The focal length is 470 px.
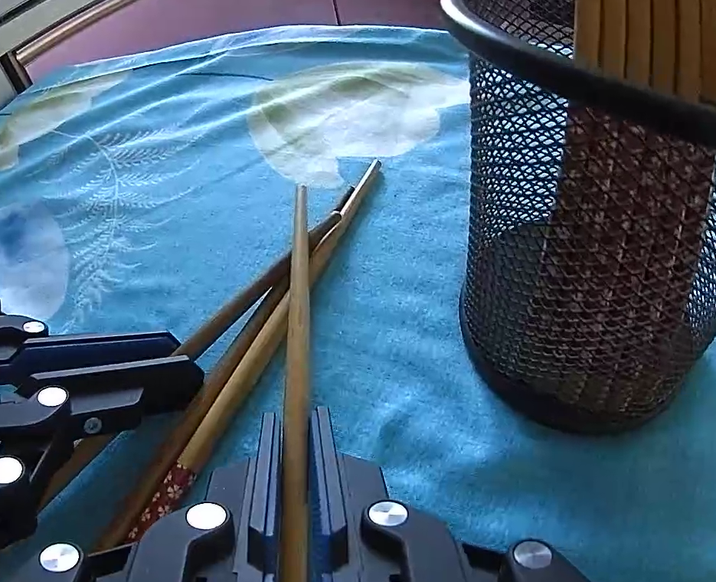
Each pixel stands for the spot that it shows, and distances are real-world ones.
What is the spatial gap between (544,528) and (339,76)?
10.18 inches

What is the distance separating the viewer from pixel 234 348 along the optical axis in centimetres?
14.8

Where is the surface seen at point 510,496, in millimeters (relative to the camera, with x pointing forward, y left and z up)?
(110, -41, -52)

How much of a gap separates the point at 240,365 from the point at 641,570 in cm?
13.3

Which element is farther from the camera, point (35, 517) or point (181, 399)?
point (181, 399)

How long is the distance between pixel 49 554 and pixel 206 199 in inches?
6.97

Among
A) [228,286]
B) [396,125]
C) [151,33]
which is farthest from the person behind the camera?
[151,33]

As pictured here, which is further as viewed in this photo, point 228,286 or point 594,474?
point 228,286

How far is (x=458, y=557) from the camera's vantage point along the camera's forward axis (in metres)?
0.068

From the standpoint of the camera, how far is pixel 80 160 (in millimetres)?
261

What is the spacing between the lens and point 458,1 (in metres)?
0.080

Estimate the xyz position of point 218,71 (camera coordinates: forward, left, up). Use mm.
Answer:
(302, 95, 160)

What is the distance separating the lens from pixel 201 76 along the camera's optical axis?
303 mm

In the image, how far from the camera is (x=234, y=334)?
15.7 cm

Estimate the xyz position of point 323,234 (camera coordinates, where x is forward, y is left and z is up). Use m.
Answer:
(0.176, 0.013, 0.021)

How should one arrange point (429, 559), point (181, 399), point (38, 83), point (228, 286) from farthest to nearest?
point (38, 83)
point (228, 286)
point (181, 399)
point (429, 559)

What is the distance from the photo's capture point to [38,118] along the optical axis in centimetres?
33.9

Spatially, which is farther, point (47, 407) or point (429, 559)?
point (47, 407)

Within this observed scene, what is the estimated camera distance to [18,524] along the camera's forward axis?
0.071 metres

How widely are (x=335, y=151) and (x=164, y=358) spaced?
13.3 cm

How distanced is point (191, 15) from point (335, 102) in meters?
0.663

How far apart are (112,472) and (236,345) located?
0.059 m

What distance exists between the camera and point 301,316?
147 millimetres
